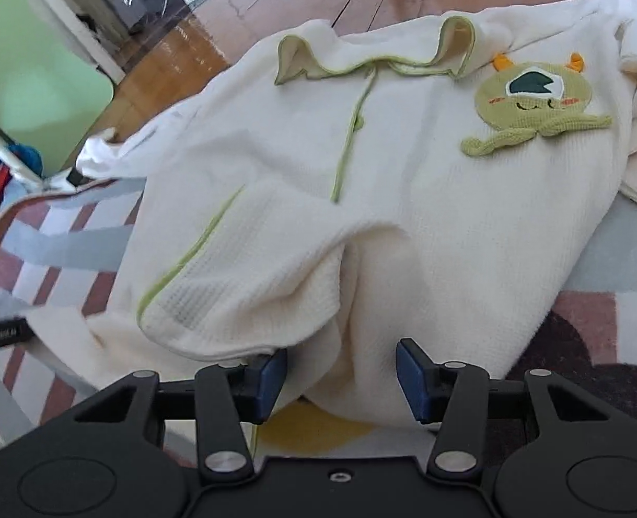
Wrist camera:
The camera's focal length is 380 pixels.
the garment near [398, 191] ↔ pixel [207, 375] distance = 19.2cm
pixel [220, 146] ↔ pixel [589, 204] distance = 35.3cm
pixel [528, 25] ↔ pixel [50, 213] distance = 80.4cm
